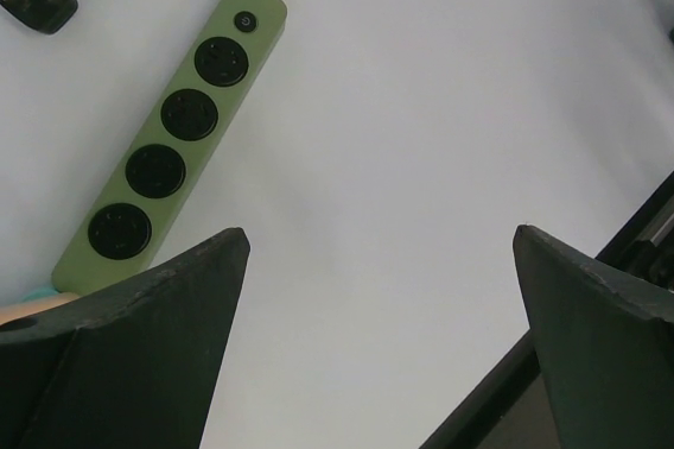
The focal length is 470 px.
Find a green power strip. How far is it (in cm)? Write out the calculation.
Position in the image: (116, 240)
Edge pixels: (142, 128), (204, 166)
Span in pixels = sqrt((204 - 142)**2 + (166 - 128)**2) = 73 px
Physical span ~ 4.6 cm
Depth = focal length * physical span / span in pixels = 470 * 4.6 / 73 = 29.6 cm
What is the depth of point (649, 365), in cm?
7.4
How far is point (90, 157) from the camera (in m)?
0.318
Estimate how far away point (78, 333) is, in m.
0.070
